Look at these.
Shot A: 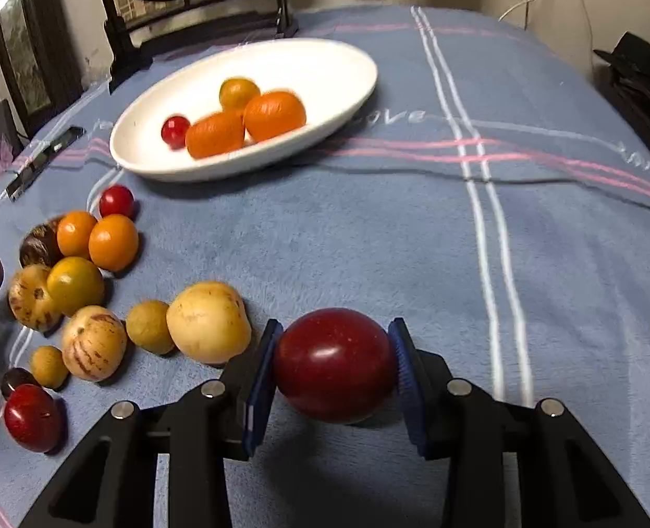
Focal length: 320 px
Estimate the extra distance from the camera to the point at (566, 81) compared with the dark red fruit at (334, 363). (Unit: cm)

About 17.3 cm

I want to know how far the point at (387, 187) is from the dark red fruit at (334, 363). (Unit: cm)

About 12.7 cm

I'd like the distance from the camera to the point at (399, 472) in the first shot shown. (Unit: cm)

About 10.3 cm

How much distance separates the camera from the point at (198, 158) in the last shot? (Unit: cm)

About 20.2 cm

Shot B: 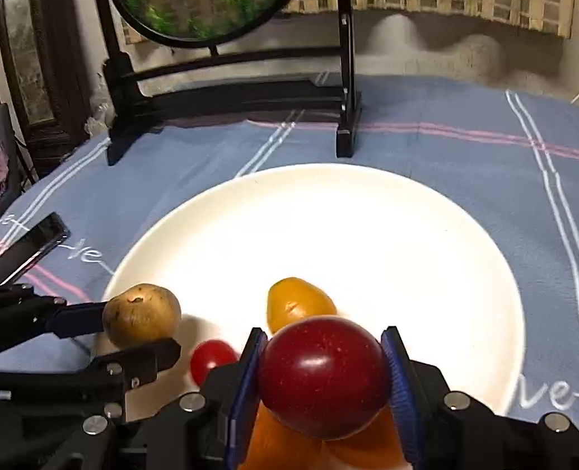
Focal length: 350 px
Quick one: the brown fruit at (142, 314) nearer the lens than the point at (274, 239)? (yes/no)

Yes

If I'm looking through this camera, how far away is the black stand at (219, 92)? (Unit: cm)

About 43.0 cm

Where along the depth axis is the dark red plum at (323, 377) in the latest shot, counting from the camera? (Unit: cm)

About 8.4 cm

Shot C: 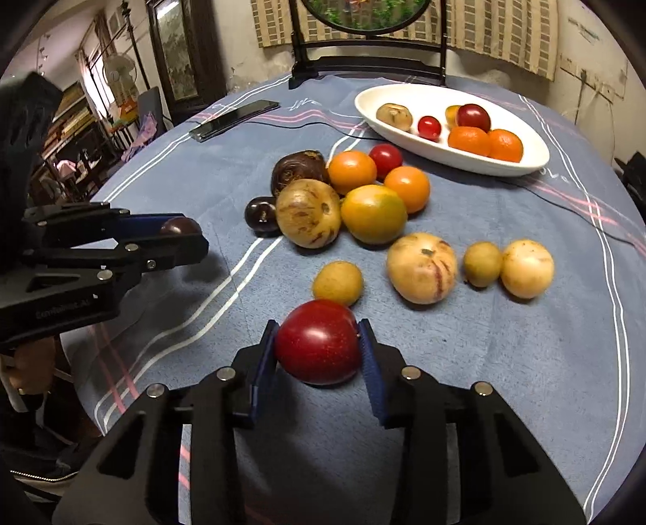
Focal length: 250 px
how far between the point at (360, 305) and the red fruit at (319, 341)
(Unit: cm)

About 4.9 cm

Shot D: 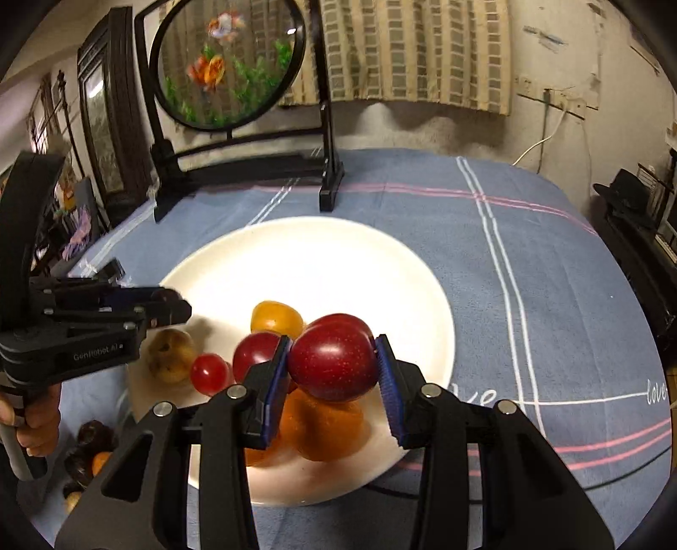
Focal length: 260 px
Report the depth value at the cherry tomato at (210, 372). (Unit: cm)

About 15.0 cm

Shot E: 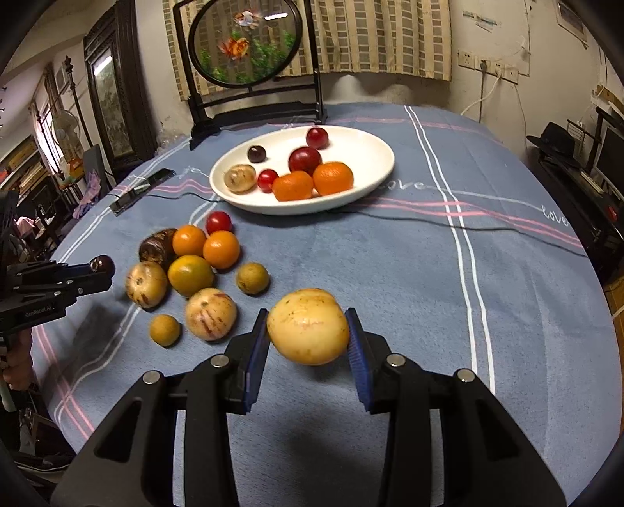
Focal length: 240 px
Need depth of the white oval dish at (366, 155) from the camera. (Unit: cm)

About 32.5 cm

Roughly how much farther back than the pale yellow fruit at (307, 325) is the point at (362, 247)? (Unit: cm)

About 12.1 cm

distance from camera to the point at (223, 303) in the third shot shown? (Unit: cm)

About 14.8 cm

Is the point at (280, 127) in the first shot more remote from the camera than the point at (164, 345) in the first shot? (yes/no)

Yes

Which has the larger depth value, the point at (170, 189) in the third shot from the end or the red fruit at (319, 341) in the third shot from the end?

The point at (170, 189) in the third shot from the end

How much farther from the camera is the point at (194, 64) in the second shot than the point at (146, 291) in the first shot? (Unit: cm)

23.6 cm

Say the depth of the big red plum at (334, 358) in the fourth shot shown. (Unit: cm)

About 9.1 cm

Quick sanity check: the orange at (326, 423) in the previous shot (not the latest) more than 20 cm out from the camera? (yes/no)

No

